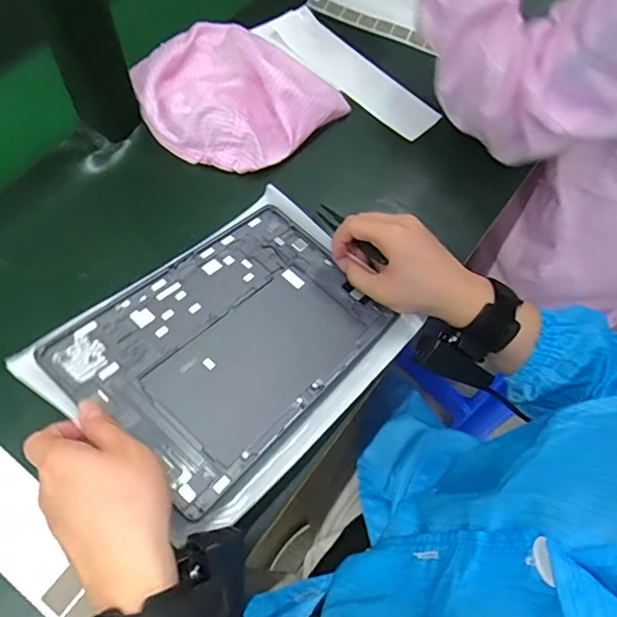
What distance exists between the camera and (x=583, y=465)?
274 millimetres

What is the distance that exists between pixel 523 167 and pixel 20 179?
50.7 centimetres

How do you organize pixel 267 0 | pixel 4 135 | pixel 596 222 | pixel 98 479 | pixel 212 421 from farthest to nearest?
pixel 267 0 → pixel 596 222 → pixel 4 135 → pixel 212 421 → pixel 98 479

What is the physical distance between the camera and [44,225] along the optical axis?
0.489m

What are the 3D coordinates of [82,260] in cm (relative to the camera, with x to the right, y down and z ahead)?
(-21.0, -4.5, 48.7)

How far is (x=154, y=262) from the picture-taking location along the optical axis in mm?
516

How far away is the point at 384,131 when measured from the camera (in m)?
0.575

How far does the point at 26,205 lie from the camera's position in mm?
496

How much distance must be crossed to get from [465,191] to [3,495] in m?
0.514

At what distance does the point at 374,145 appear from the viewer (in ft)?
1.871

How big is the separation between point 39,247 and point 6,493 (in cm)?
21.4

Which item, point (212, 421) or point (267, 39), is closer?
point (212, 421)

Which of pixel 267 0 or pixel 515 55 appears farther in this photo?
pixel 267 0

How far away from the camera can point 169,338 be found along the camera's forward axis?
0.411 metres

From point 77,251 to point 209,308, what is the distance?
15.1 centimetres

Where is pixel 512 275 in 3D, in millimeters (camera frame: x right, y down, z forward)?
(262, -42, 674)

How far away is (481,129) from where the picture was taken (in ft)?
1.736

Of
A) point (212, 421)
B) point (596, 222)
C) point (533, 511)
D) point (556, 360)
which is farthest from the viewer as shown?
point (596, 222)

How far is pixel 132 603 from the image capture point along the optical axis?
26.4 cm

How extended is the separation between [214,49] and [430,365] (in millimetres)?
422

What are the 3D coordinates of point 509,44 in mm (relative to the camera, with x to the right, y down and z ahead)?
(190, -249, 496)

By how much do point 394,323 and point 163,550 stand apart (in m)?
0.278
